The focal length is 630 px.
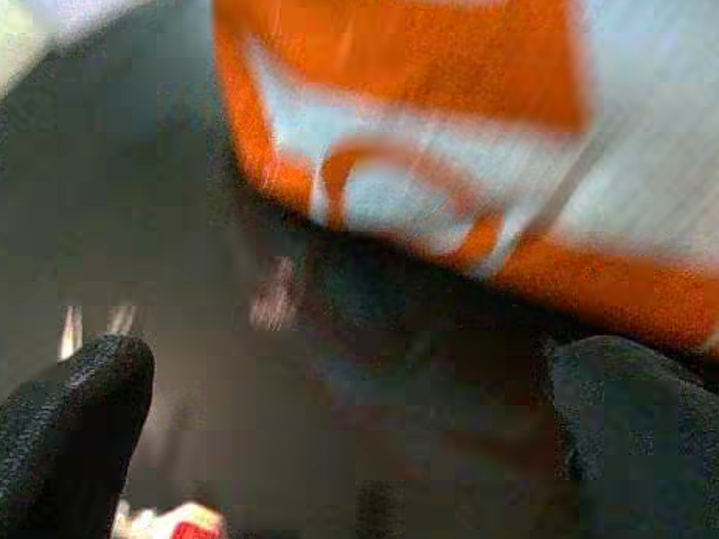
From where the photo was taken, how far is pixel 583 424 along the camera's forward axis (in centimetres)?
9.4

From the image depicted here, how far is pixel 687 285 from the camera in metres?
0.14

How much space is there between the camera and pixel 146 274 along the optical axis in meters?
0.19

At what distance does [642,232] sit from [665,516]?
0.244 feet

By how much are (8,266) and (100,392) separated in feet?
0.44

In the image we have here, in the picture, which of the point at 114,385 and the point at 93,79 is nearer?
the point at 114,385

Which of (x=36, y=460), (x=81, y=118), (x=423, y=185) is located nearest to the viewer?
(x=36, y=460)

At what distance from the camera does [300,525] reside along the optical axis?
0.536ft

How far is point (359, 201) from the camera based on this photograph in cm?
17.0

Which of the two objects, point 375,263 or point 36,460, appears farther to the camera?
point 375,263

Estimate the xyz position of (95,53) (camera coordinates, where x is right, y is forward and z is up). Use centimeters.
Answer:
(-9.6, 22.3, 7.9)

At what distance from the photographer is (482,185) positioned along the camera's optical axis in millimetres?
145

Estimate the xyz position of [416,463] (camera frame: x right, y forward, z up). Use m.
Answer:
(0.016, 0.176, -0.055)

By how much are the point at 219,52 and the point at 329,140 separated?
4.5 cm

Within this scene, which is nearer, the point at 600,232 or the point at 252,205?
the point at 600,232

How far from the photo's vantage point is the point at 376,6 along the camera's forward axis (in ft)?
0.41

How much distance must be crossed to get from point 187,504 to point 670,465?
0.13 meters

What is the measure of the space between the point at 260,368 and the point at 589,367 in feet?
0.36

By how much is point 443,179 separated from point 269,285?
7.1 centimetres

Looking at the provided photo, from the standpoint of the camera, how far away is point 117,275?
18.9cm

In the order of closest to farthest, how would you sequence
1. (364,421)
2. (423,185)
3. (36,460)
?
(36,460) → (423,185) → (364,421)

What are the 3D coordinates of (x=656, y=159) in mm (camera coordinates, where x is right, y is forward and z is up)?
(54, 120, 20)

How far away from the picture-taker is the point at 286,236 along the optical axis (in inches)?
8.01
